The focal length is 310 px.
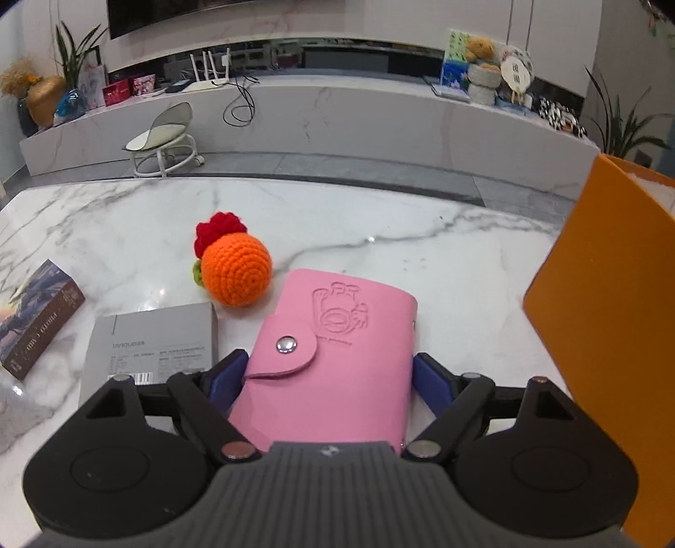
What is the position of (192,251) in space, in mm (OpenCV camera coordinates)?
(-107, -25, 225)

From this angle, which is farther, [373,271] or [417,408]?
[373,271]

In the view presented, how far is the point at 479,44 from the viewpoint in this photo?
3.018ft

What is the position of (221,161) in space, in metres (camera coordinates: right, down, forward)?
(-0.480, -0.534, 1.242)

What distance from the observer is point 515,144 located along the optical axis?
1.067 meters

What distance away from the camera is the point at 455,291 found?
0.667 ft

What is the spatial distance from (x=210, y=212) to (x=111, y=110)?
1586 mm

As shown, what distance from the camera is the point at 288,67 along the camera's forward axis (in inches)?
48.03

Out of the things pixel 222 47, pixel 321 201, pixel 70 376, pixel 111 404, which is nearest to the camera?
pixel 111 404

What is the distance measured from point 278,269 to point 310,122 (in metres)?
1.147

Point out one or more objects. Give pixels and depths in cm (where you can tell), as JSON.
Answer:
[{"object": "marble table", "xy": [443, 269], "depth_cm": 21.7}, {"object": "grey box", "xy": [156, 337], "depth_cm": 15.2}, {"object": "orange crochet ball", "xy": [236, 269], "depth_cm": 16.7}, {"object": "orange container", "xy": [612, 315]}, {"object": "pink card wallet", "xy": [333, 350], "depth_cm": 12.7}]

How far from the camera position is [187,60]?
116.2 cm

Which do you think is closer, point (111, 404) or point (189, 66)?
point (111, 404)

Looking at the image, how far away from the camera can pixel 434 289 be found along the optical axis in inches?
8.01

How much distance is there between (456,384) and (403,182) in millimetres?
1122

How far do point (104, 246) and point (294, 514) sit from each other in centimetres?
28.4

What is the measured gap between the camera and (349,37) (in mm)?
1072

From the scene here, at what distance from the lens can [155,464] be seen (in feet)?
0.159
